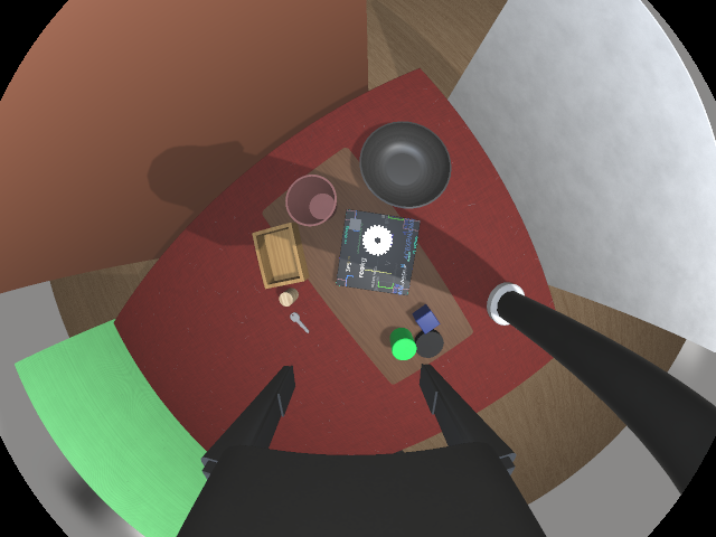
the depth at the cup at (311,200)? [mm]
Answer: 442 millimeters
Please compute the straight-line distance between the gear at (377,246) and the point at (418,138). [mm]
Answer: 219 millimeters
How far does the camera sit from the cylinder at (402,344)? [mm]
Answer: 422 millimeters
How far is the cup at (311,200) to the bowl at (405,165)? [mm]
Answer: 188 millimeters
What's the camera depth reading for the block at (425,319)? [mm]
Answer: 425 millimeters
